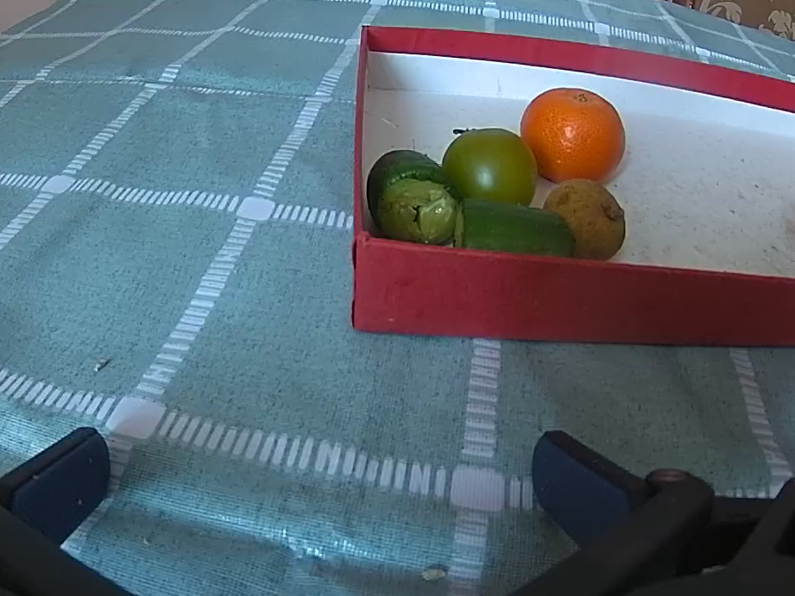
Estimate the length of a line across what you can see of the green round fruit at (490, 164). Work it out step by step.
Real span ≈ 3.3 cm
Edge pixels: (442, 159), (536, 170)
Apparent span = √((536 − 442)² + (170 − 159)²) = 95 px
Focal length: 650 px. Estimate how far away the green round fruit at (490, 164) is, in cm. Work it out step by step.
Depth = focal length × real span ÷ apparent span = 650 × 3.3 ÷ 95 = 22.6 cm
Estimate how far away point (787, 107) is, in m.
0.30
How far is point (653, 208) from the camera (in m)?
0.24
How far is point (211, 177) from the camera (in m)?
0.26
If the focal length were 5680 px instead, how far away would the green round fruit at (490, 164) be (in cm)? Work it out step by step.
Depth = focal length × real span ÷ apparent span = 5680 × 3.3 ÷ 95 = 197.3 cm
